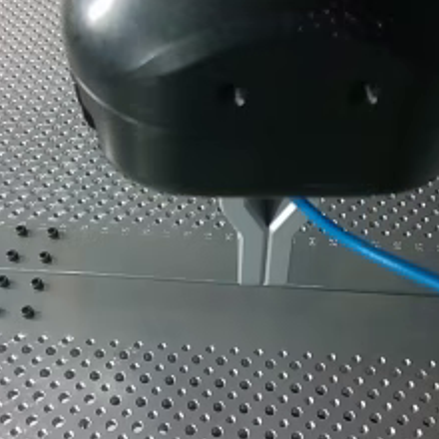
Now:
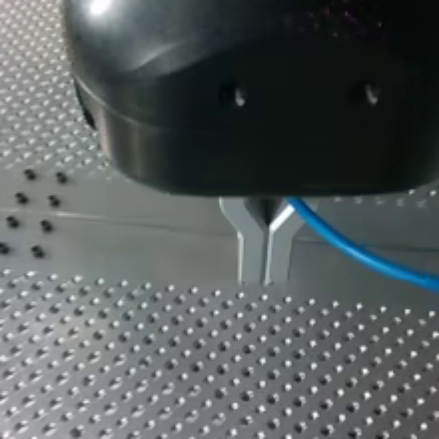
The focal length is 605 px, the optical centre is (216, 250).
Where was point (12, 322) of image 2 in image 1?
[2, 388]
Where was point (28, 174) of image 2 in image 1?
[20, 231]
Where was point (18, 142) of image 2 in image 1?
[11, 198]
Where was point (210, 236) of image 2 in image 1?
[203, 289]
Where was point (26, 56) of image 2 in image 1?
[20, 109]
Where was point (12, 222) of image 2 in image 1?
[3, 282]
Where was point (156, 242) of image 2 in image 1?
[149, 297]
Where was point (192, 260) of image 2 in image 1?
[185, 315]
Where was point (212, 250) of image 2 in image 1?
[206, 304]
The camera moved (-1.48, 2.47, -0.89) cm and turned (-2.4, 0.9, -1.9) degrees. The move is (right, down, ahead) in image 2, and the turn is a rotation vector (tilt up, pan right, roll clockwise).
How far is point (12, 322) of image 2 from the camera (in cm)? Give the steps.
Same point in image 1: (2, 388)
Lens distortion: small
With the camera's turn undone = (2, 388) rotated by (2.4, -0.9, 1.9) degrees = (-11, 355)
Shift in y = 355 - 322 = 33 px
Pixels from centre = 355 - 250 = 105 px
Depth = (focal length · move down - pixels from centre · move ahead) / shift = (605 · 2.47 - 105 · (-0.89)) / 33 = (1494.35 - (-93.45)) / 33 = 1587.8 / 33 = 48.1 cm
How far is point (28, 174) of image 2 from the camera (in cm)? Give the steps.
Same point in image 1: (20, 231)
Lens distortion: small
With the camera's turn undone = (20, 231) rotated by (2.4, -0.9, 1.9) degrees = (10, 199)
Shift in y = 199 - 174 = 25 px
Pixels from centre = 199 - 250 = -51 px
Depth = (focal length · move down - pixels from centre · move ahead) / shift = (605 · 2.47 - (-51) · (-0.89)) / 25 = (1494.35 - 45.39) / 25 = 1448.96 / 25 = 58.0 cm
